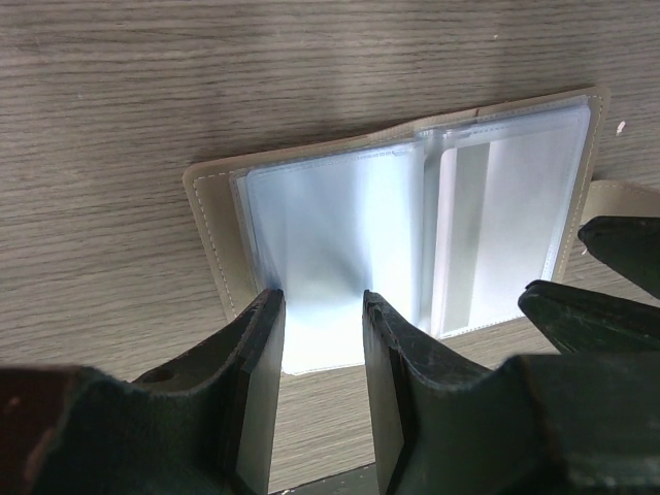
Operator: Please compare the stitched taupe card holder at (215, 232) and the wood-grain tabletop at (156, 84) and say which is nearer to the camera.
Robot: the wood-grain tabletop
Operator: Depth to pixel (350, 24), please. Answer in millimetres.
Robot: about 117 millimetres
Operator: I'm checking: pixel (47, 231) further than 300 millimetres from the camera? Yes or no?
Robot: no
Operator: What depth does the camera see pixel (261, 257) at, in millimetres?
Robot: about 140 millimetres
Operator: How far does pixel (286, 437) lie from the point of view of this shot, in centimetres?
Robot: about 20.4 centimetres
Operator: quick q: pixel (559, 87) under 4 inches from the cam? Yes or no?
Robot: no
